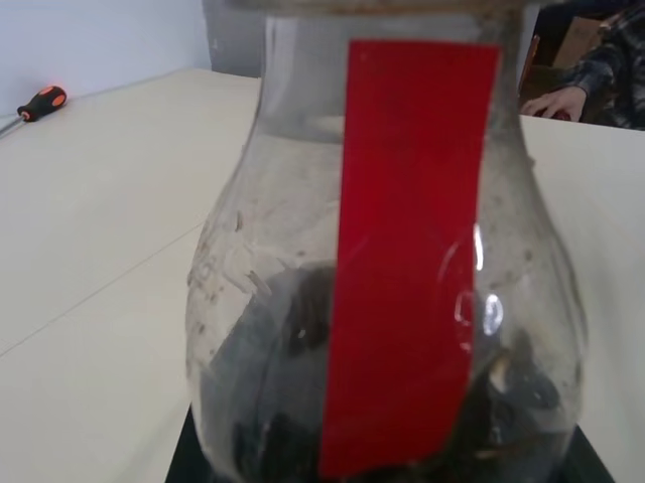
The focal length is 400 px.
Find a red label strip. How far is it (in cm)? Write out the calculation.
Position in the image: (408, 252)
Endpoints: (394, 465), (424, 40)
Span in the image = sqrt((424 - 394)^2 + (465 - 40)^2) = 426 px
Actual span: about 6.9 cm
Depth = focal length * actual span / span in the image = 400 * 6.9 / 426 = 6.5 cm
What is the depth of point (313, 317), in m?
0.067
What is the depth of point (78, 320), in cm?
22.8
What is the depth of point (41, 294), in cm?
24.5
